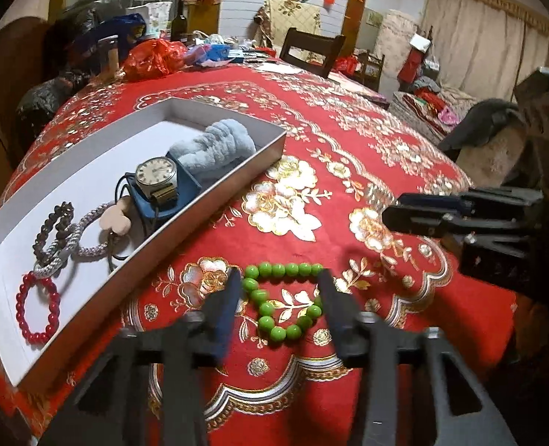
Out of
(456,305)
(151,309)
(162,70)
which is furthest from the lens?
(162,70)

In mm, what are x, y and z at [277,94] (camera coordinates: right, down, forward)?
(5, -272, 428)

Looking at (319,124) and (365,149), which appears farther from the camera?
(319,124)

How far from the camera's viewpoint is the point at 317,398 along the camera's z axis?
103 mm

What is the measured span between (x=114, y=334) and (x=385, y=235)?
0.769ft

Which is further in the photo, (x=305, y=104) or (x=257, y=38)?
(x=257, y=38)

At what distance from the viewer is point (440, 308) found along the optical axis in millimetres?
147

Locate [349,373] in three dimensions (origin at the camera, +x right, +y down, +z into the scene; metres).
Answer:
(0.046, 0.094, 0.114)

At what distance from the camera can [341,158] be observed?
0.900 ft

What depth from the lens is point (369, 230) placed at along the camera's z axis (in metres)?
0.20

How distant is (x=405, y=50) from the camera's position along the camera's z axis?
7.386 feet

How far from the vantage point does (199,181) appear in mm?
187

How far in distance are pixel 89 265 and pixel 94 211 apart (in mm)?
54

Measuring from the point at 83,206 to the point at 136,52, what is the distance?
2.142 feet

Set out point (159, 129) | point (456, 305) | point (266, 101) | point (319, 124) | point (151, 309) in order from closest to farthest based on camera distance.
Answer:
point (151, 309) < point (456, 305) < point (159, 129) < point (319, 124) < point (266, 101)

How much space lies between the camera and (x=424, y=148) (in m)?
0.36

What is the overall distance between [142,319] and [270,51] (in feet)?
5.71

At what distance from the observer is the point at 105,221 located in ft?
0.48

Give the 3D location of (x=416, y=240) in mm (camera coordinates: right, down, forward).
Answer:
(141, 18, 195)

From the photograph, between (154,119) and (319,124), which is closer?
(154,119)

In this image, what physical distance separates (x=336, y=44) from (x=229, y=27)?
7.414 feet

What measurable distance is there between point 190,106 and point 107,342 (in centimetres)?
30.5

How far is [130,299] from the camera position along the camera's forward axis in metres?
0.13
